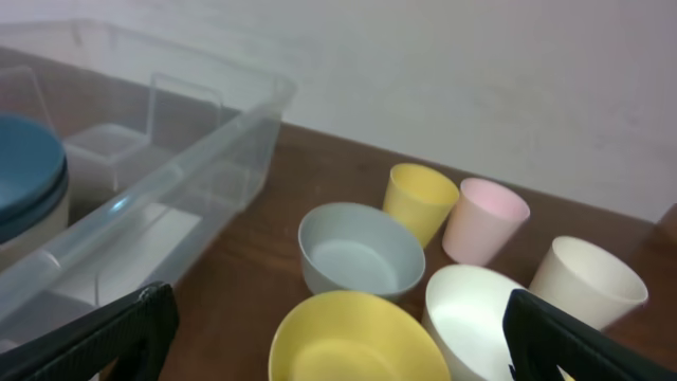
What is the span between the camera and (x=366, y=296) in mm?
257

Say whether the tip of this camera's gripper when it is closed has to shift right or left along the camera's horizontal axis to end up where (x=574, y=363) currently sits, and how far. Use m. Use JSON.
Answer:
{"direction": "right", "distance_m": 0.047}

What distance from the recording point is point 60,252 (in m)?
0.13

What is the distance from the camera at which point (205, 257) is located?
12.46 inches

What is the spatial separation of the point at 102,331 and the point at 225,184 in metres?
0.24

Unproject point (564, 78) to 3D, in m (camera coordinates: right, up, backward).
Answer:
(0.352, 0.169, -0.523)

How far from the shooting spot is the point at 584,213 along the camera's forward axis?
23.35 inches

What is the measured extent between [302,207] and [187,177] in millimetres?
220

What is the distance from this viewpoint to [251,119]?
0.918ft

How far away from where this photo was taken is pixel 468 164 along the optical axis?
2.020 feet

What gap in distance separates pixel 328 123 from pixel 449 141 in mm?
213

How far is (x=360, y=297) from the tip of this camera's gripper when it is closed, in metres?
0.17

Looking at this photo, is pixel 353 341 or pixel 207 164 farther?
pixel 353 341

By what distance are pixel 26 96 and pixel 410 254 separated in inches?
16.78

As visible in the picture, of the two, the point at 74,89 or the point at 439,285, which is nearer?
the point at 439,285

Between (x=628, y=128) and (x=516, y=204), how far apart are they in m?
0.34

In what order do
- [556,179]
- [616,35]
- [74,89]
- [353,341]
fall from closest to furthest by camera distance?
[353,341] < [74,89] < [616,35] < [556,179]

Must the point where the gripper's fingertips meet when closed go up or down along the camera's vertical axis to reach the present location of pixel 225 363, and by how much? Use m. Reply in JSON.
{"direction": "down", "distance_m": 0.089}

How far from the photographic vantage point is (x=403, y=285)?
324mm

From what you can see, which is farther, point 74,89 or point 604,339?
point 74,89

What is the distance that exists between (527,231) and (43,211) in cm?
54.4

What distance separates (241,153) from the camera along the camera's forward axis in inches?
12.19

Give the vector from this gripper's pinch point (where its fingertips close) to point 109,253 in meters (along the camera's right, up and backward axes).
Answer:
(-0.114, 0.002, -0.078)

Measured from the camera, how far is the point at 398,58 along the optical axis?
53.9 cm

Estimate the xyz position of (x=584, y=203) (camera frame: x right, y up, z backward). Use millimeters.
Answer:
(456, -27, -623)

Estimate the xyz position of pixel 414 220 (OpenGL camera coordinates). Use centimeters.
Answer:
(8.0, -3.2, -35.0)

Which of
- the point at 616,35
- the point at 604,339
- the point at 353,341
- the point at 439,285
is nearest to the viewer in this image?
the point at 604,339
